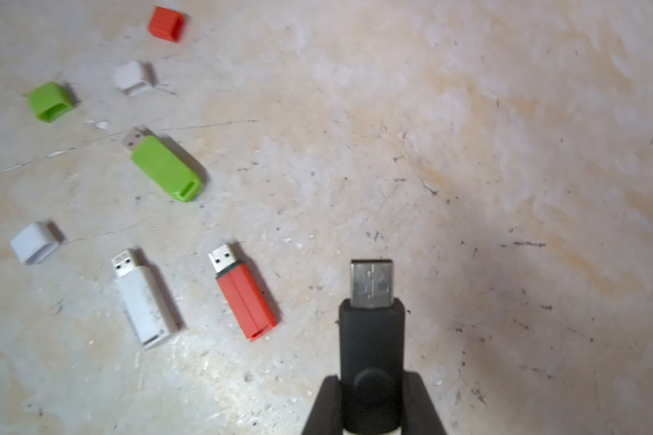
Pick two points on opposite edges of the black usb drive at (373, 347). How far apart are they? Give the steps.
Physical size ≈ 1.8 cm
Endpoints: (340, 347), (403, 347)
Size in the image = 403 − 340 = 63 px
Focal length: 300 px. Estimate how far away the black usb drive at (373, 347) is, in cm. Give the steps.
Distance = focal length × physical size / size in the image = 300 × 1.8 / 63 = 8.6 cm
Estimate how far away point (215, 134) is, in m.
0.19
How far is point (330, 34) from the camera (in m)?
0.20
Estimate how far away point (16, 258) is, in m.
0.18
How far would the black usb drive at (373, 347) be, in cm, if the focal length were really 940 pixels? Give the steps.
Distance = focal length × physical size / size in the image = 940 × 1.8 / 63 = 26.9 cm
